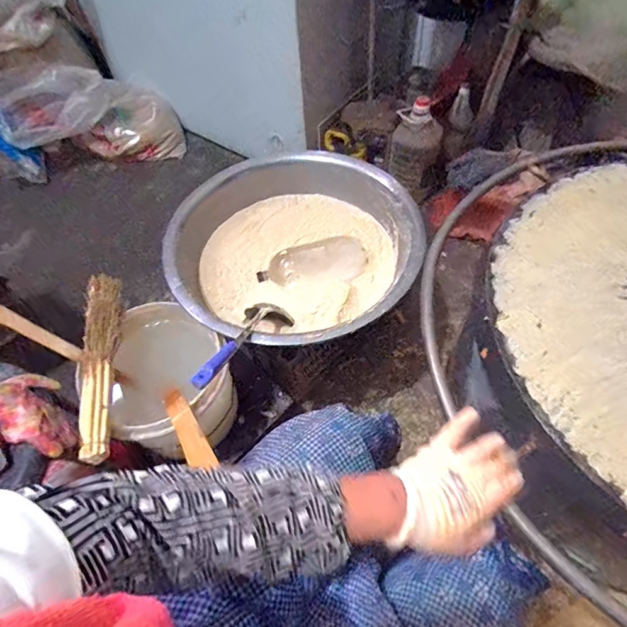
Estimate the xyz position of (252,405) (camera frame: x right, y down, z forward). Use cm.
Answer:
(-13.5, 20.3, 90.8)

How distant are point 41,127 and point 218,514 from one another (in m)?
1.841

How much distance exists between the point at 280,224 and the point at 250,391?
0.408 m

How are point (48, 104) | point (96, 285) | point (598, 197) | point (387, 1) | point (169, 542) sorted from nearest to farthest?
point (169, 542), point (598, 197), point (96, 285), point (387, 1), point (48, 104)

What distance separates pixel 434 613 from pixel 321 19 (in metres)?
1.400

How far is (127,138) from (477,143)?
1.297 metres

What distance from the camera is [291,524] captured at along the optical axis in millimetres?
336

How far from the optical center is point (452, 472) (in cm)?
40.5

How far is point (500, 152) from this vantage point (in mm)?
1273

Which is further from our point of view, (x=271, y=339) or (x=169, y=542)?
(x=271, y=339)

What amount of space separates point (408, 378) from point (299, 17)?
104.8 cm

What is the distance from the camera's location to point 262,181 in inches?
42.53

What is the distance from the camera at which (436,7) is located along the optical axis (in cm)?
127.1

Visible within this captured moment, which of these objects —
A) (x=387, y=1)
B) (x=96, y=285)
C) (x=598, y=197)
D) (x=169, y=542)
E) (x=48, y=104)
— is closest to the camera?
(x=169, y=542)

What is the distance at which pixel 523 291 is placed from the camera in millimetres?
585

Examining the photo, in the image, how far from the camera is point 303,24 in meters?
1.189

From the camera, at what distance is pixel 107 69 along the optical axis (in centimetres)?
140.6

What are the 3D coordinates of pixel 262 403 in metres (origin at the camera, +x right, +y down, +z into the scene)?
(-0.113, 0.201, 0.917)

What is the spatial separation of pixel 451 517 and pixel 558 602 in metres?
0.680

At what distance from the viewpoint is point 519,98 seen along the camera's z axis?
1173 mm

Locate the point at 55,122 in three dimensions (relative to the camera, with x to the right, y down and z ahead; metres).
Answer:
(-1.017, -0.754, 1.629)

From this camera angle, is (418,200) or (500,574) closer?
(500,574)

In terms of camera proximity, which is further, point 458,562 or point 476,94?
point 476,94
